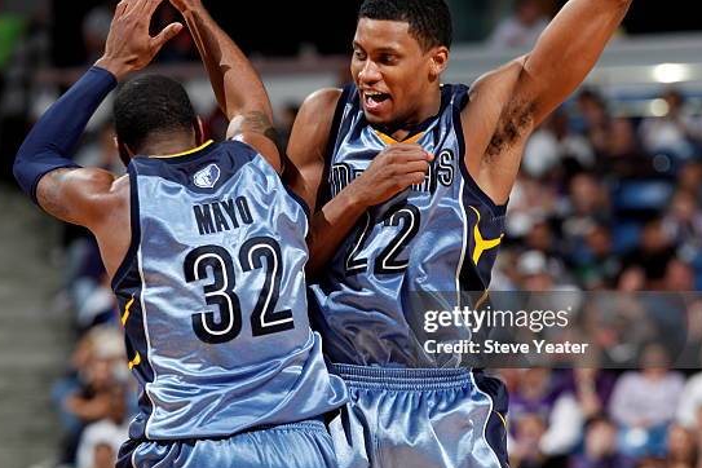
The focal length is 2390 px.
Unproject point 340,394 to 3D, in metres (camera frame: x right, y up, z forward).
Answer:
(-0.03, -0.49, 7.29)

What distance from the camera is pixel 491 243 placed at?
767cm

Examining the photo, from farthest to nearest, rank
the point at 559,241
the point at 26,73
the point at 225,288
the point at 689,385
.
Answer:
1. the point at 26,73
2. the point at 559,241
3. the point at 689,385
4. the point at 225,288

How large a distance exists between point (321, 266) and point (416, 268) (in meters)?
0.38

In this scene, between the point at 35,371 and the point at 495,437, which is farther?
the point at 35,371

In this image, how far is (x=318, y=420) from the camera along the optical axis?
714 centimetres

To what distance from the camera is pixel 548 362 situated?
10.8 metres

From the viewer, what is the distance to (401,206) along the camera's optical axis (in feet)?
24.8

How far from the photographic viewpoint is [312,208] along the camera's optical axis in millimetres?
7836

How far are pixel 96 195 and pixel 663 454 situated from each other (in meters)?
8.25

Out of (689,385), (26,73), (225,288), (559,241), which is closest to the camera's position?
(225,288)

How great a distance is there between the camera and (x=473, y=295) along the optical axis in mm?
7640

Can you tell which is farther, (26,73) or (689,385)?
(26,73)

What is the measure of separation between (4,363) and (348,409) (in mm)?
13913

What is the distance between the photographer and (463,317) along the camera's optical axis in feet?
24.8

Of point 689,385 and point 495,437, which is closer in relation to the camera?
point 495,437

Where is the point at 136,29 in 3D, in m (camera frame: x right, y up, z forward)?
(-0.70, 0.66, 7.74)

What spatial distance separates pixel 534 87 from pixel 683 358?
24.0ft

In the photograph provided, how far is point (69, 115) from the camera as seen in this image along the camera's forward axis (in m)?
7.45

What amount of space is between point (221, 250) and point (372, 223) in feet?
2.67

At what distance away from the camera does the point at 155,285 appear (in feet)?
22.7

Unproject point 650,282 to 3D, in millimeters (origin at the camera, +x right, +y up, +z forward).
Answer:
(2112, -341, 16821)

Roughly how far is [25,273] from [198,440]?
1648cm
